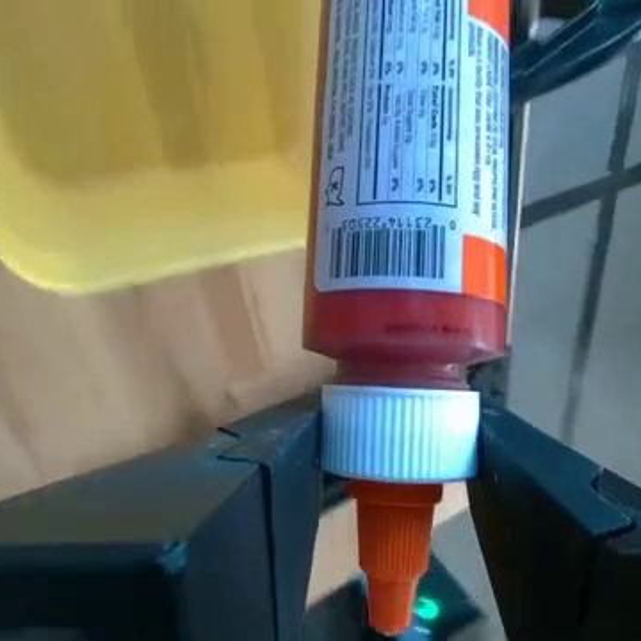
Getting the orange-tipped red bottle to the yellow tray at <129, 100> means moving it which way on screen, right or left?
Answer:
left
quick depth q: does the yellow tray at <129, 100> need to go farther from the cam or closer to the cam to get to the orange-tipped red bottle?
Answer:
closer
what vertical direction in the picture gets the gripper away from the yellow tray at <129, 100>, down or up?
Answer:
down
